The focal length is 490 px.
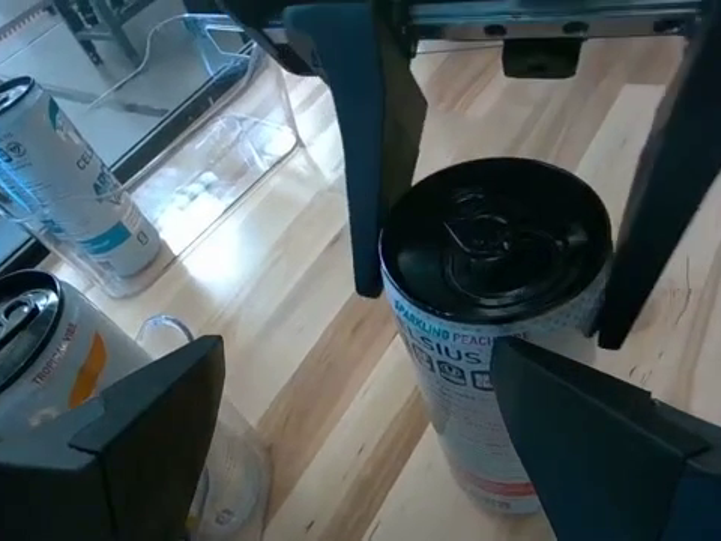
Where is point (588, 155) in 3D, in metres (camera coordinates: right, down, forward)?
(0.157, -0.080, 0.351)

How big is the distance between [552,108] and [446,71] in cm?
12.1

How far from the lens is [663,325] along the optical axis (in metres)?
0.260

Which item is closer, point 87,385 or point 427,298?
point 427,298

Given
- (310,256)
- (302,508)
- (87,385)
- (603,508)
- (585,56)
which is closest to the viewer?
(603,508)

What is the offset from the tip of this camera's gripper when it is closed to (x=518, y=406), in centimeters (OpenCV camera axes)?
(3.0, 0.6, -1.3)

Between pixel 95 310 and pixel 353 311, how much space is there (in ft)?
0.585

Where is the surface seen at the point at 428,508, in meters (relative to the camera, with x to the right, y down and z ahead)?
(0.032, 0.112, 0.230)

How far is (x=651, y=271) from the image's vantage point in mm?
111

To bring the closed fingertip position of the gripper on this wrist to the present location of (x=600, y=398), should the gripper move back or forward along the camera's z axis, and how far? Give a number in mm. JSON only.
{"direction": "back", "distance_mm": 32}

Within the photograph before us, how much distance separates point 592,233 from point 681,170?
21mm

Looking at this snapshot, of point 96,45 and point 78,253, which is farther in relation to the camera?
point 96,45

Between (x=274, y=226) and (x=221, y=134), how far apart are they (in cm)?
18.0

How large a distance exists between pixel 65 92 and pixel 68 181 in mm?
3551

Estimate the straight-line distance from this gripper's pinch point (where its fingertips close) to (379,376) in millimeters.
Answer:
177

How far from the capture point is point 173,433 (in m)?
0.075

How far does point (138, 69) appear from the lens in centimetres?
313.9

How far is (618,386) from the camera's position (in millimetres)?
83

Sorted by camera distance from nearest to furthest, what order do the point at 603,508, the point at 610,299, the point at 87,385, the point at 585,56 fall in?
the point at 603,508
the point at 610,299
the point at 87,385
the point at 585,56

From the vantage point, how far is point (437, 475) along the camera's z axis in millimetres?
239

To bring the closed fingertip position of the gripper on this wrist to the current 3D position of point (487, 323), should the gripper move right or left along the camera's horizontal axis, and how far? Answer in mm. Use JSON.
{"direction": "right", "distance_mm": 27}

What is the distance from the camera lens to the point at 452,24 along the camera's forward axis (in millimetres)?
137

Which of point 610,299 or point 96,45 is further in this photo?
point 96,45

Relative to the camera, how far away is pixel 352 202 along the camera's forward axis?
0.135 meters

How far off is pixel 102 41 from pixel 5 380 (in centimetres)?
391.4

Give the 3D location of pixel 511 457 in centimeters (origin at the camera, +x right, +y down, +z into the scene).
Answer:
(4.9, 6.1, 16.1)

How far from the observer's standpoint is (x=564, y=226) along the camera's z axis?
119 mm
